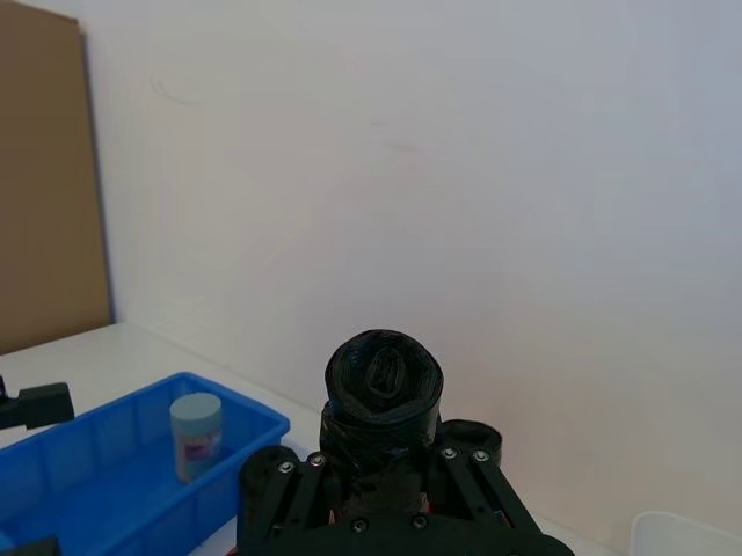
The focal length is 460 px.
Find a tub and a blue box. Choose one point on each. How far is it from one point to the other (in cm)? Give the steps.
Tub: at (195, 434), depth ~ 44.8 cm
Blue box: at (81, 469), depth ~ 45.7 cm
Offset across the image ~ 12.5 cm
Depth offset = 45.7 - 44.8 = 0.9 cm
Total distance = sqrt(offset across the image**2 + depth offset**2) = sqrt(12.5**2 + 0.9**2) = 12.5 cm
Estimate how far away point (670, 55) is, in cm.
32.8
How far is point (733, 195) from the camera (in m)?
0.324
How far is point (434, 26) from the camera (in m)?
0.419
